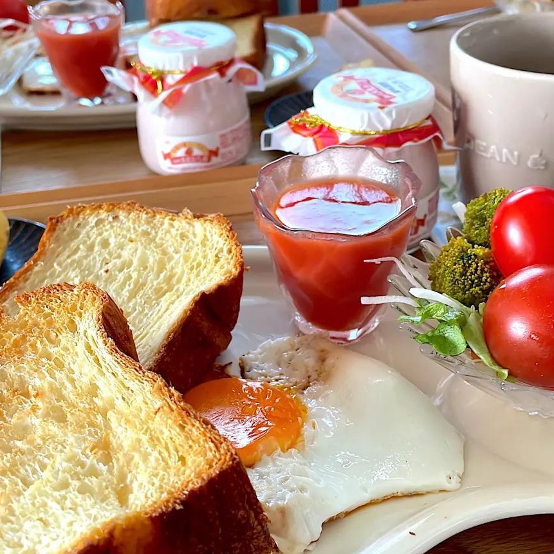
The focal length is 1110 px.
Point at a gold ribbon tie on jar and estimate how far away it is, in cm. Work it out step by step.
Position in the image: (323, 123)
Endpoints: (290, 121), (425, 121)
Size in the image = 425 - 290 = 135 px
Actual size: about 6.1 cm
Depth = focal length * actual size / size in the image = 1110 * 6.1 / 135 = 50.2 cm
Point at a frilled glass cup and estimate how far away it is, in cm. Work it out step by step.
Position in the image: (334, 256)
Endpoints: (332, 339), (338, 146)
Size in the image = sqrt((338 - 332)^2 + (339 - 146)^2) = 193 px
Actual size: about 8.0 cm
Depth = focal length * actual size / size in the image = 1110 * 8.0 / 193 = 46.0 cm
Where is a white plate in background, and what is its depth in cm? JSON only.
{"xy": [123, 107], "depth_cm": 63.4}
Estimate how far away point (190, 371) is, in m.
0.45
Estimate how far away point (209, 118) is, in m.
0.57
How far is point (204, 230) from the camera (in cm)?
49.1
